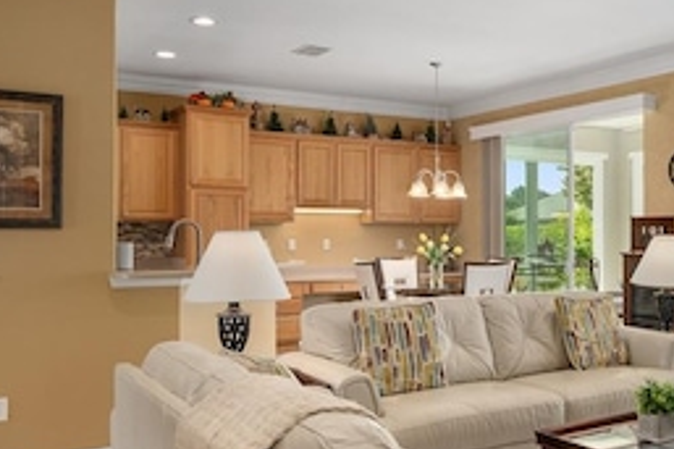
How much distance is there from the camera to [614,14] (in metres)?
5.55

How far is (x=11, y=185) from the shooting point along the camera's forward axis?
4542 millimetres

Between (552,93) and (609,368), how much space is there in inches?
166

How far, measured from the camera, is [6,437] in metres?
4.55

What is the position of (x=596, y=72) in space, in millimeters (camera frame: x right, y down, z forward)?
(2437, -1429, 7393)

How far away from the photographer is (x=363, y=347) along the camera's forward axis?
4038mm

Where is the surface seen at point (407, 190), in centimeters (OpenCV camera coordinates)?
(84, -39, 935)

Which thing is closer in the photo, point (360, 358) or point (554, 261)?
point (360, 358)

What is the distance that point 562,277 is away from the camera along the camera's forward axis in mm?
8465

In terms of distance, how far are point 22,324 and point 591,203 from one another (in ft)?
20.2

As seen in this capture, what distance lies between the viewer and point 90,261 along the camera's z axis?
4.71m

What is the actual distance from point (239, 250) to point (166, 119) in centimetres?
512

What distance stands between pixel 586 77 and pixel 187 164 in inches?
151

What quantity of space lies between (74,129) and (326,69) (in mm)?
3529

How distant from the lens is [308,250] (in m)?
9.21

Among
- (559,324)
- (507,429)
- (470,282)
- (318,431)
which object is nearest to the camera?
(318,431)

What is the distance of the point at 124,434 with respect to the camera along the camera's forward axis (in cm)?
279

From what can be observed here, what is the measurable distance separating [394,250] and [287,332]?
1.93 metres

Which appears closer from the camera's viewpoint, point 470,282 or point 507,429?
point 507,429

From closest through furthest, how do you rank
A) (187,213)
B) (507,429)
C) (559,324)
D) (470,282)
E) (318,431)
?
1. (318,431)
2. (507,429)
3. (559,324)
4. (470,282)
5. (187,213)

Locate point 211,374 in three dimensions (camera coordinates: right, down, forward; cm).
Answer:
(-33, 42, 238)

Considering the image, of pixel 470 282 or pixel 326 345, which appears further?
pixel 470 282

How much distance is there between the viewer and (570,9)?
5.48 m
